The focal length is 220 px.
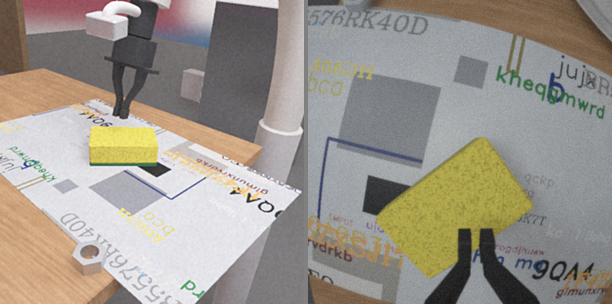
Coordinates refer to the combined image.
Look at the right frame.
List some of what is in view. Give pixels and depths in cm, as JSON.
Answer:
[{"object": "sponge", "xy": [453, 205], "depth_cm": 16.8}]

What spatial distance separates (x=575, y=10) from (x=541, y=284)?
0.33 meters

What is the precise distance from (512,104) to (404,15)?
0.14 meters

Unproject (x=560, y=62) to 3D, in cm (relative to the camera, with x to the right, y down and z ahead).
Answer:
(10.6, -9.5, 20.8)

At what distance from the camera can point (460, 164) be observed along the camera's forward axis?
6.56 inches

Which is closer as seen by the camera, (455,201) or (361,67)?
(455,201)

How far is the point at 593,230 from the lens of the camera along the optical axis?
8.66 inches

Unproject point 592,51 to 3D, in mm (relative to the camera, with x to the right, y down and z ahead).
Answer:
(155, -120, 212)

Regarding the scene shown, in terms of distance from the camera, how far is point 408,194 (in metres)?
0.17

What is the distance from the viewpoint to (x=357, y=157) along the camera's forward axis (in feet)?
0.66

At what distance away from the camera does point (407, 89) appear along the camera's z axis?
0.657 ft

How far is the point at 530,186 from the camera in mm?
212

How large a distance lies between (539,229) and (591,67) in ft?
0.62

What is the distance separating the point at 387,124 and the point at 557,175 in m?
0.18

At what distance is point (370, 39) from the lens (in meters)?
0.20

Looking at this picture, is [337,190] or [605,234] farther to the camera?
[605,234]

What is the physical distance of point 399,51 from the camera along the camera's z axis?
0.649ft
